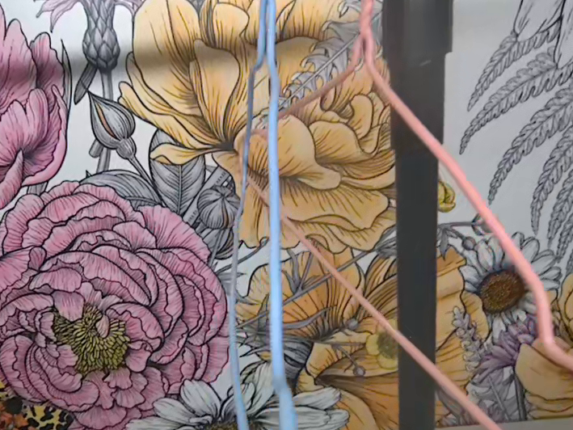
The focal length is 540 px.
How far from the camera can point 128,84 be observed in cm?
58.4

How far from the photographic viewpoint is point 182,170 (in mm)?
614

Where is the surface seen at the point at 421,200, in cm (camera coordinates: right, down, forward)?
(6.8, -0.6, 29.7)

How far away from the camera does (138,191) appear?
616mm

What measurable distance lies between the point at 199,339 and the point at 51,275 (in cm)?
19.8

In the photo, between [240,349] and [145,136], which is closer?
[145,136]

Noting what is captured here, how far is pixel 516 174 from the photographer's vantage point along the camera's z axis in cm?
65.5

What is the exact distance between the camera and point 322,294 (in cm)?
67.2

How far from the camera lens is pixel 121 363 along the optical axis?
0.672 m

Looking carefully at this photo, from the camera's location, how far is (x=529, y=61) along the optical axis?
62.1 cm

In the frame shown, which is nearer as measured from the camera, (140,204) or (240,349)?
(140,204)

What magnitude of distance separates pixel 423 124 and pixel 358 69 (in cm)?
33.9

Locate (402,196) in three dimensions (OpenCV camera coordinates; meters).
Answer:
(0.059, -0.008, 0.299)

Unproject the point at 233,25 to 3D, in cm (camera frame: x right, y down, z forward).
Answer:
(-6.0, -18.4, 58.0)

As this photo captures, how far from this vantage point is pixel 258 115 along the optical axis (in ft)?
1.992

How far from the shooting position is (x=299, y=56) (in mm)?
596

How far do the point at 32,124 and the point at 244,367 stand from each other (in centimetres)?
37.6

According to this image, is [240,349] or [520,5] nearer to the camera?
[520,5]

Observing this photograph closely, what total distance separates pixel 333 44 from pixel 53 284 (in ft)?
1.367

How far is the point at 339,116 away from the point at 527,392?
1.389 ft

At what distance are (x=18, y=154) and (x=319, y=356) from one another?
1.416 ft
